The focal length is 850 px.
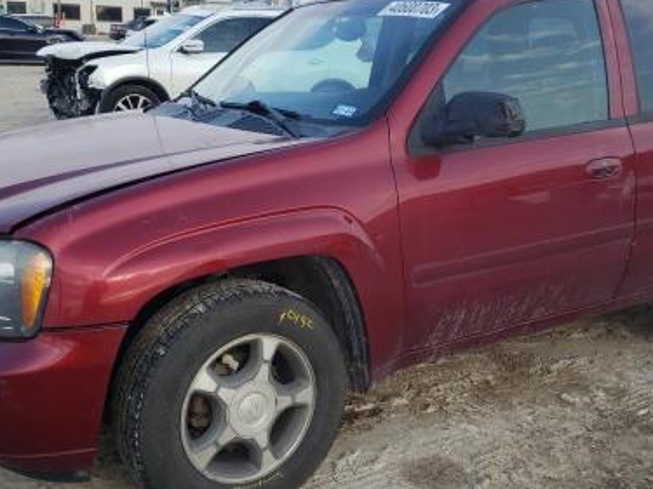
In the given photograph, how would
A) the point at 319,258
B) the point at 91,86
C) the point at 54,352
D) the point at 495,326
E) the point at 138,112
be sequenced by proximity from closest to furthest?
the point at 54,352 < the point at 319,258 < the point at 495,326 < the point at 138,112 < the point at 91,86

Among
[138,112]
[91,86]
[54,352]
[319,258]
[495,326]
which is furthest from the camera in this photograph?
[91,86]

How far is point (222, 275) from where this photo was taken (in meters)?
2.82

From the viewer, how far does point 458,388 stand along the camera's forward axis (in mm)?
3848

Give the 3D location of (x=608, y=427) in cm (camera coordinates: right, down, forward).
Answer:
(118, 76, 350)

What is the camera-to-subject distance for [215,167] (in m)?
2.70

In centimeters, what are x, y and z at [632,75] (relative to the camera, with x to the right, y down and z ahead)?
(130, -72, 360)

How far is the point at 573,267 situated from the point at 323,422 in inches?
50.4

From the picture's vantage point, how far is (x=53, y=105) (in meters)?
11.7

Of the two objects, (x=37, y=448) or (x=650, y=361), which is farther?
(x=650, y=361)

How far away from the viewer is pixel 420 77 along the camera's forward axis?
3072 mm

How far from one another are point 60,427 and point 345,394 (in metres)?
0.95

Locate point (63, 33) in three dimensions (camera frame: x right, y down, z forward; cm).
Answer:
(-849, -681, 2801)

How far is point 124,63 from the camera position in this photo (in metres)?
10.2

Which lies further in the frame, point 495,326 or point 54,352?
point 495,326

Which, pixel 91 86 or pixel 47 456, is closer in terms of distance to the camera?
pixel 47 456

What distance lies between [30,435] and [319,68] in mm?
1870

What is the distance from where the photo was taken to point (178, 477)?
2.62 meters

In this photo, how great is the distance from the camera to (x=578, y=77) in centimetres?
348

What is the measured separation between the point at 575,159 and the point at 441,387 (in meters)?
1.21

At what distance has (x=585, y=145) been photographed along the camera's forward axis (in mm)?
3390

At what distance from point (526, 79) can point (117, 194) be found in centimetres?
170

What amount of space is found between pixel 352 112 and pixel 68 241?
1.17 metres
